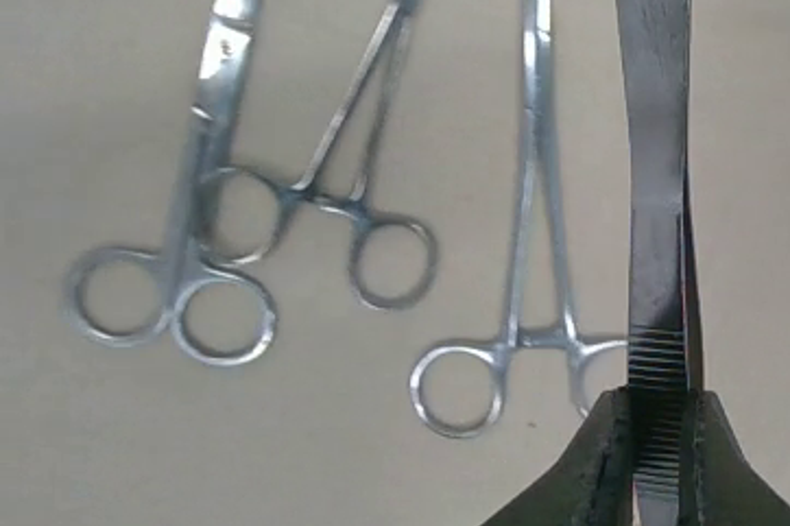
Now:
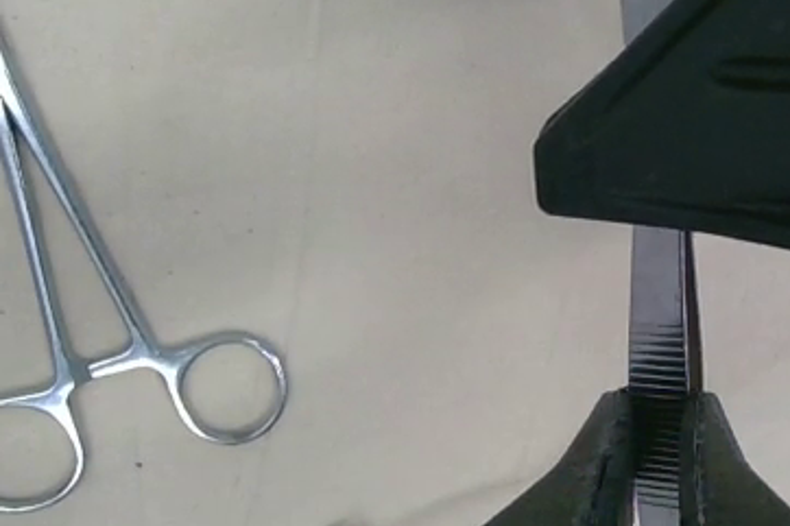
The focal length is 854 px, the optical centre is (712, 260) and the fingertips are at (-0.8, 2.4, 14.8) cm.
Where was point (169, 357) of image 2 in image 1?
[581, 346]
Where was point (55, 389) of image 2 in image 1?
[498, 347]
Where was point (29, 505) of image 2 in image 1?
[456, 432]
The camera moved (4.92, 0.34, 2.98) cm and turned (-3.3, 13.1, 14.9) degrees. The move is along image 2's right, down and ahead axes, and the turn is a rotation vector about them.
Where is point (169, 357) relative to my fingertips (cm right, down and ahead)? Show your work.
Same point in image 1: (581, 346)
Lens distortion: small
Without the rotation = (581, 346) rotated by (3.3, -13.1, -14.9) degrees = (396, 359)
Disparity in x = 396 - 169 = 227 px
Pixels from centre = 396 - 712 = -316 px
Depth = (focal length * move right - pixels from centre * move ahead) / disparity = (854 * 4.92 - (-316) * 2.98) / 227 = (4201.68 - (-941.68)) / 227 = 5143.36 / 227 = 22.7 cm
Right of the camera: about -14.7 cm
Down from the camera: about 2.6 cm
From the fingertips = (right, down, depth) - fingertips = (-14.7, 2.6, 22.7) - (-0.8, 2.4, 14.8) = (-13.9, 0.2, 7.9) cm
Between the fingers? no
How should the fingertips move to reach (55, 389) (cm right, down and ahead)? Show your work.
Same point in image 1: (498, 347)
Lens distortion: small
Without the rotation = (498, 347) rotated by (3.3, -13.1, -14.9) degrees = (305, 386)
Disparity in x = 305 - 55 = 250 px
Pixels from centre = 305 - 712 = -407 px
Depth = (focal length * move right - pixels from centre * move ahead) / disparity = (854 * 4.92 - (-407) * 2.98) / 250 = (4201.68 - (-1212.86)) / 250 = 5414.54 / 250 = 21.7 cm
Right of the camera: about -17.0 cm
Down from the camera: about 3.3 cm
From the fingertips = (right, down, depth) - fingertips = (-17.0, 3.3, 21.7) - (-0.8, 2.4, 14.8) = (-16.2, 0.9, 6.9) cm
Between the fingers? no
